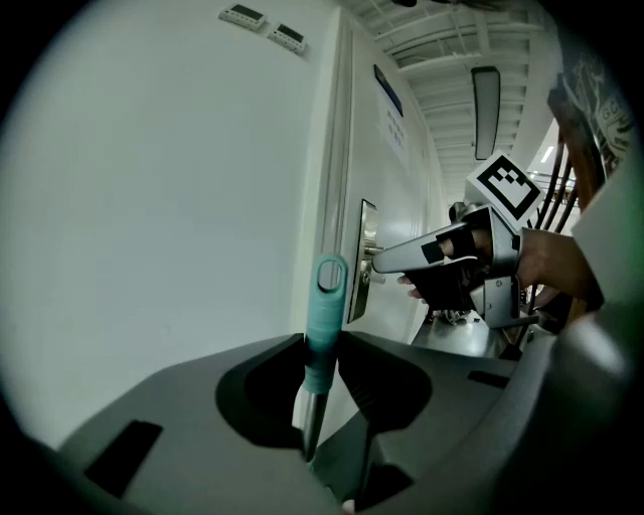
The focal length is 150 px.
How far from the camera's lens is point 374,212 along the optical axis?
0.41m

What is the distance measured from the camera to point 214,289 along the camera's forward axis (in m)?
0.17

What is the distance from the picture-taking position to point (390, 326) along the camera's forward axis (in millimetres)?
719

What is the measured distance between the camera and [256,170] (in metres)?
0.18

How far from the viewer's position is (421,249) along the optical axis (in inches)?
4.94

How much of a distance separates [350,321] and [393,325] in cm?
51.6

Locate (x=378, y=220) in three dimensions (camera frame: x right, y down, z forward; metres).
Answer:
(0.174, -0.114, 0.447)

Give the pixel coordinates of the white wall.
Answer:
(172, 202)

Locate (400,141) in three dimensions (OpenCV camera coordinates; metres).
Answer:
(0.359, -0.534, 0.550)

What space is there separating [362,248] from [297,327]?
243mm

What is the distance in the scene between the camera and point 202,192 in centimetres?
14.4

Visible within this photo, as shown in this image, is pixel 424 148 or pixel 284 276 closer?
pixel 284 276

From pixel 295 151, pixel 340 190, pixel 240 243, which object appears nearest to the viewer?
pixel 240 243

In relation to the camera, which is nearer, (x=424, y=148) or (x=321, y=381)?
(x=321, y=381)

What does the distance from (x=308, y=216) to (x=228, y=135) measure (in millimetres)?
167

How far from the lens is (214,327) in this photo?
0.17m

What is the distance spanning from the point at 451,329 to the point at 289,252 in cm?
314.2

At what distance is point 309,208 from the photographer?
0.795 ft
